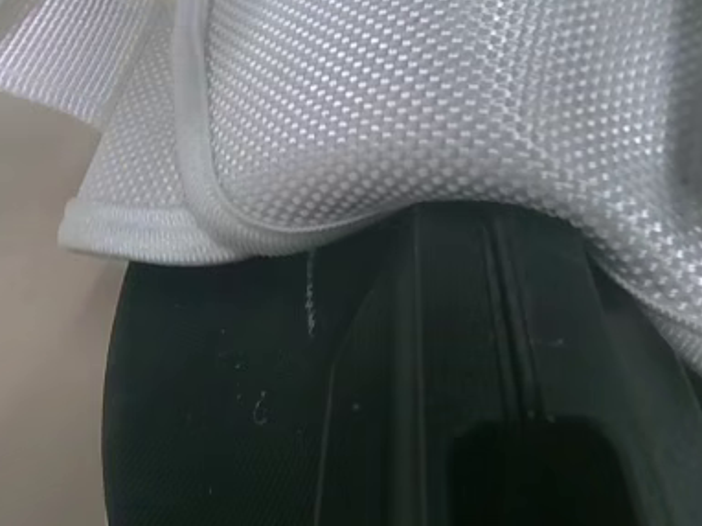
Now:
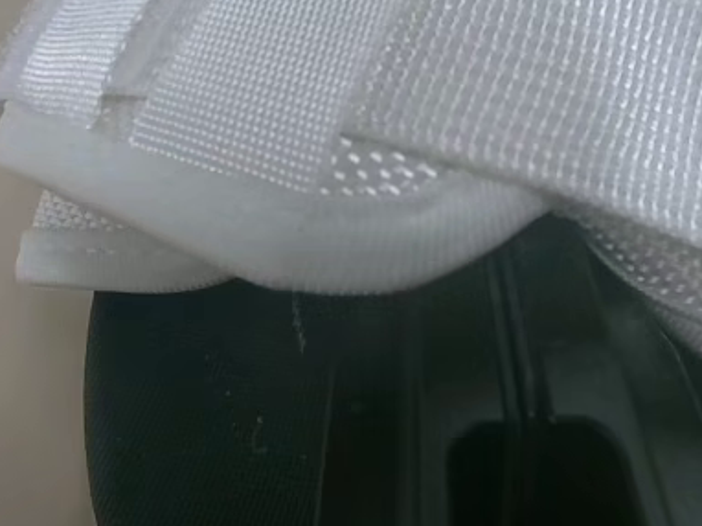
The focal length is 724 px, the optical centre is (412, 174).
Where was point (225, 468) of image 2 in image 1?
[226, 442]
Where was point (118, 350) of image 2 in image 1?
[145, 320]
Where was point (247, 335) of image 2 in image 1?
[262, 318]
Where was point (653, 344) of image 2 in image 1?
on the gripper
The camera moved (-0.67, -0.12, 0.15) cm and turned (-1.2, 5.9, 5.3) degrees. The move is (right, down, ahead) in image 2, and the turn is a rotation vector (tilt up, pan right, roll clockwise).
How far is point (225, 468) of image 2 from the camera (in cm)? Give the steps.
Match in image 1: (226, 442)
Lens distortion: small
Corrected for the turn = (226, 442) rotated by (1.2, -5.9, -5.3) degrees = (172, 453)
Parallax in x = 172 - 225 = -53 px
Pixels from centre = 172 - 412 = -240 px
Depth = (focal length * move right - pixels from centre * move ahead) / parallax = (724 * (-0.67) - (-240) * 0.15) / (-53) = (-485.08 - (-36)) / (-53) = -449.08 / (-53) = 8.5 cm
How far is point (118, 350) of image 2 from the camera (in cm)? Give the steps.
Match in image 1: (145, 320)
Lens distortion: small
Corrected for the turn = (145, 320) rotated by (1.2, -5.9, -5.3) degrees = (73, 339)
Parallax in x = 73 - 118 = -45 px
Pixels from centre = 73 - 412 = -339 px
Depth = (focal length * move right - pixels from centre * move ahead) / parallax = (724 * (-0.67) - (-339) * 0.15) / (-45) = (-485.08 - (-50.85)) / (-45) = -434.23 / (-45) = 9.6 cm
